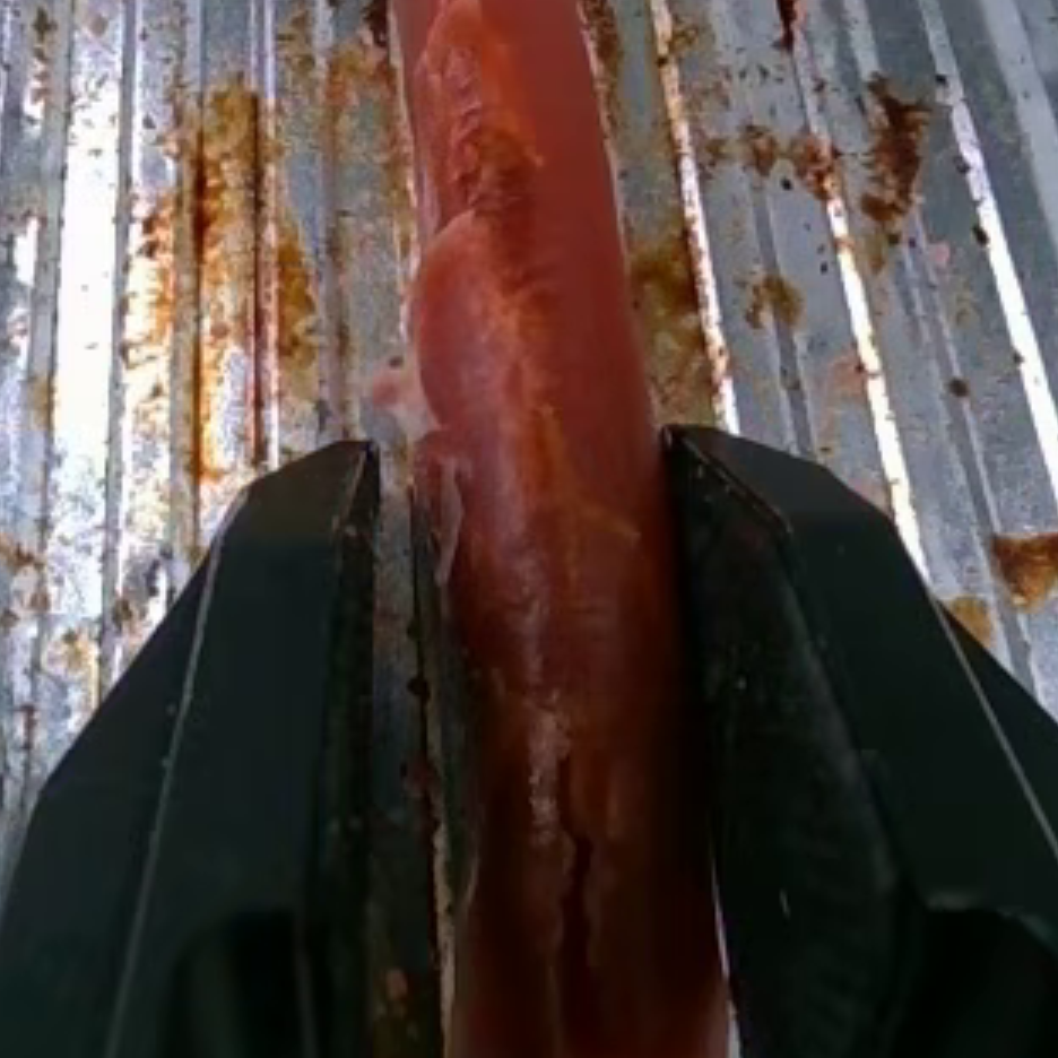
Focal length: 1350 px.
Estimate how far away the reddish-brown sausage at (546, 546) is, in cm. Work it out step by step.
True span ≈ 1.5 cm
Endpoints: (439, 553), (672, 540)
Span in the image = √((672 − 439)² + (553 − 540)²) = 233 px
Distance from the camera = focal length × true span ÷ span in the image = 1350 × 1.5 ÷ 233 = 8.7 cm
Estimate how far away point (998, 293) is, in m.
0.118
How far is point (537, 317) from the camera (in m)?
0.091
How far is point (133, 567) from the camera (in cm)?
10.9
